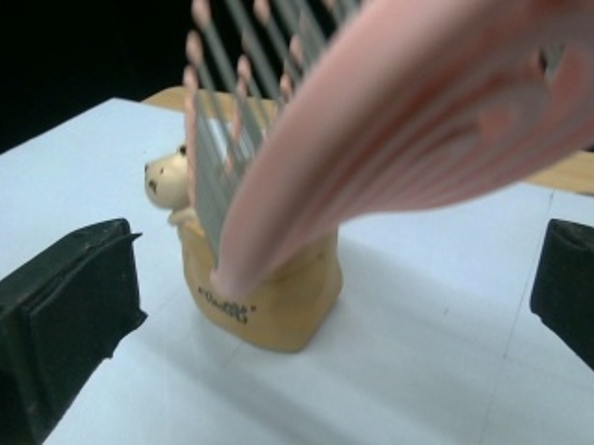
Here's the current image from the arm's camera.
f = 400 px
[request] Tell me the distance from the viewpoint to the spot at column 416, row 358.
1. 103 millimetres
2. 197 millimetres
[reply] 2. 197 millimetres
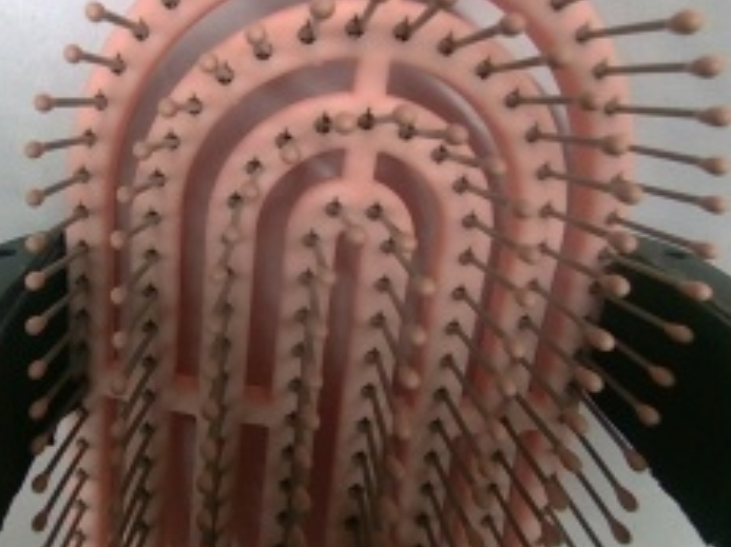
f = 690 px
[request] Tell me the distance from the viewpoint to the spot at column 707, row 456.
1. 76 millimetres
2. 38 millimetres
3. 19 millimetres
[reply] 1. 76 millimetres
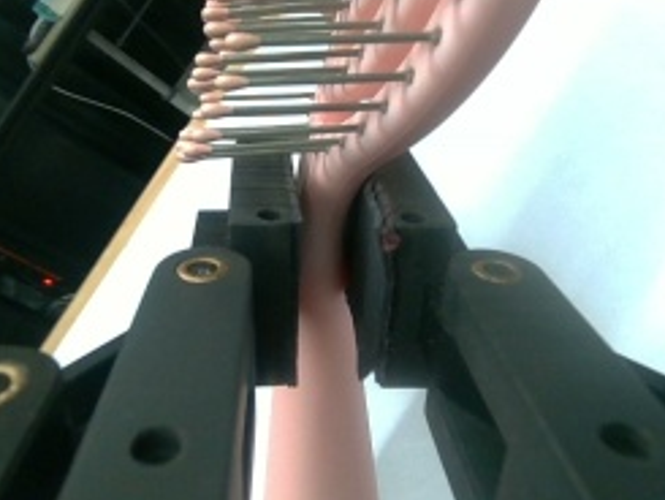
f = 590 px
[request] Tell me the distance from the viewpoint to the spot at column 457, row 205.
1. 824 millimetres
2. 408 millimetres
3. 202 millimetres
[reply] 3. 202 millimetres
